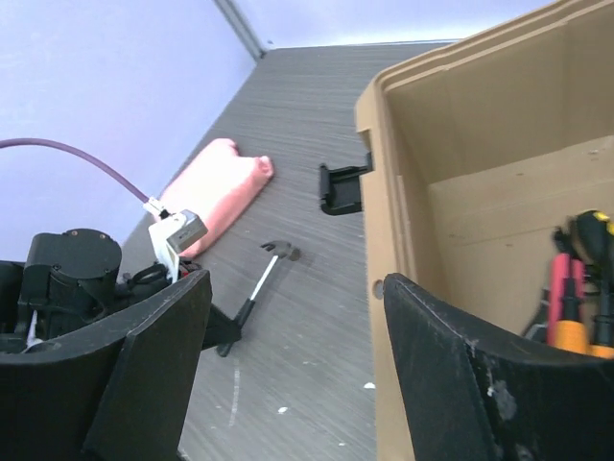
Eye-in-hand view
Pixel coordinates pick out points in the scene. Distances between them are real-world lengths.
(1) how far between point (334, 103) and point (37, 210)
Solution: 577 millimetres
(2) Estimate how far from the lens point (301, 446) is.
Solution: 393 millimetres
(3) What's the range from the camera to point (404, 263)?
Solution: 254 millimetres
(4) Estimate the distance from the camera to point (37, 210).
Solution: 692 millimetres
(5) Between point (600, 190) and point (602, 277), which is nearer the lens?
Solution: Point (602, 277)
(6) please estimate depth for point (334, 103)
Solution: 653 millimetres
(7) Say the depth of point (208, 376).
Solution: 496 millimetres
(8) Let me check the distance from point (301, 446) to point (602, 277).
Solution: 325 millimetres
